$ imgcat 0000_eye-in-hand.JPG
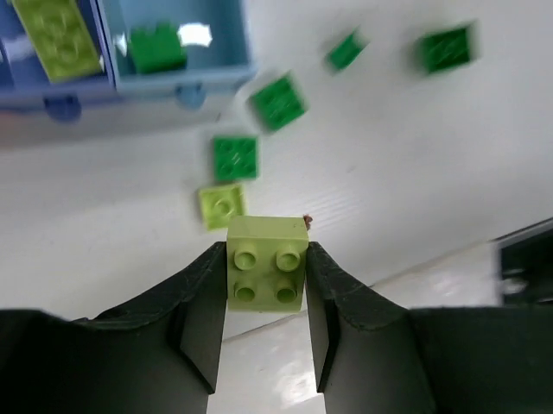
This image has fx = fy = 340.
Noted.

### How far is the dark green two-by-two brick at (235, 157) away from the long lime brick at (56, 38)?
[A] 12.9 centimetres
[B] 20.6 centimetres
A

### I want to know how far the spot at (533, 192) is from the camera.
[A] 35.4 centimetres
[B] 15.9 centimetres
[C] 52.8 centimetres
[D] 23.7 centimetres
A

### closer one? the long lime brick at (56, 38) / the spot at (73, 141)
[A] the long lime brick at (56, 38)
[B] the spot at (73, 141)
A

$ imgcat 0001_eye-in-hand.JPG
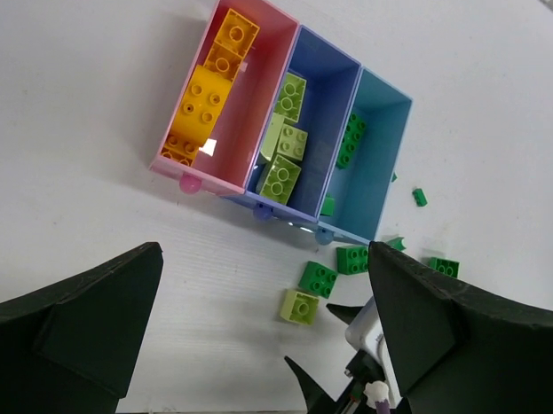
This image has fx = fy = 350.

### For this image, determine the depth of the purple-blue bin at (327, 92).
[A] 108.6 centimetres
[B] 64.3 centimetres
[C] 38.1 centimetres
C

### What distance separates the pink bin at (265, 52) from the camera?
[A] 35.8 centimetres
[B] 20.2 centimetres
A

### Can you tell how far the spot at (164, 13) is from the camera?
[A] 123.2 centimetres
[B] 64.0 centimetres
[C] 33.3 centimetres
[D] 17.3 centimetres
C

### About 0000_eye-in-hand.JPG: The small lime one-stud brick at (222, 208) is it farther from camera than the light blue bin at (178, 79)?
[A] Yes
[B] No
A

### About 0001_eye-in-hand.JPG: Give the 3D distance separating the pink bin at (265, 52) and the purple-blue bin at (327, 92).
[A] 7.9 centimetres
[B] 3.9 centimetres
A

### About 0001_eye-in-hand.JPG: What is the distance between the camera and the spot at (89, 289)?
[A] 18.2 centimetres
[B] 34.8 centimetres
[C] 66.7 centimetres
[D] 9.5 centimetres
D

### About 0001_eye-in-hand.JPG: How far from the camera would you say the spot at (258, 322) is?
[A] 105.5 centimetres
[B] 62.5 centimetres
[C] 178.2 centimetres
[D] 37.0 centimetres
D

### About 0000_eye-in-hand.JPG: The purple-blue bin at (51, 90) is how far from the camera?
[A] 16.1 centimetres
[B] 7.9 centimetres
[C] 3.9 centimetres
A

